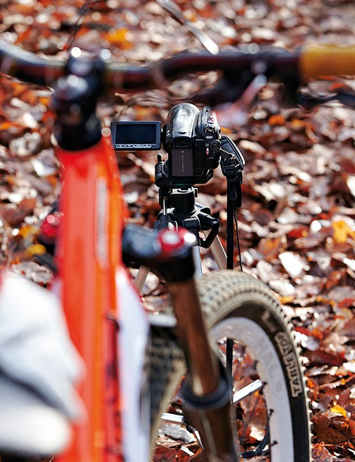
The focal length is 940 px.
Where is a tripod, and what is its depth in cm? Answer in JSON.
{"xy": [185, 218], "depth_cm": 140.5}
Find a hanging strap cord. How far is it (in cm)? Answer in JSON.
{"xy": [233, 193], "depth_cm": 137.2}
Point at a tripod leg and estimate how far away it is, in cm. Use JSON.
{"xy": [218, 253], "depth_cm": 154.7}
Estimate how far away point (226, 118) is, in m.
1.010
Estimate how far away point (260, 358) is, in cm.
124.6
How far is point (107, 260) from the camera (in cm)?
101.7
